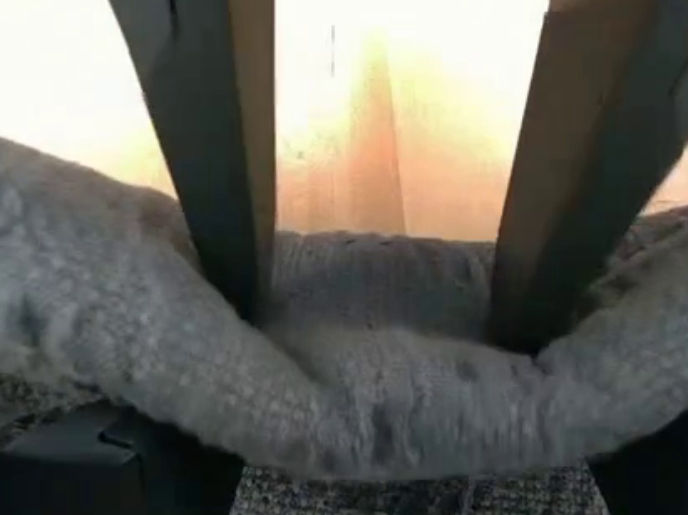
Input: Is pixel (456, 407) out past 3 centimeters from the camera?
Output: Yes
Input: So how far away from us is pixel (168, 226) in this picture (cm)? Leave out the unit.
Output: 8.0
Input: Distance of pixel (84, 417) from the lens (cm)? Leave out the unit.
Output: 6.6
Input: I'm trying to figure out if pixel (62, 132) or pixel (315, 254) is closer to the camera. Which?
Output: pixel (315, 254)
Input: Quick one: depth of pixel (424, 218) (cm)? Leave out the unit.
Output: 11.6
Input: I want to know how far pixel (613, 368) is from the camera. (Unit: cm) Leave out the unit.
Output: 6.9
Input: Compute the norm of the vector from pixel (456, 407) to pixel (84, 417). (Unit: cm) Leave out the unit.
Output: 4.6
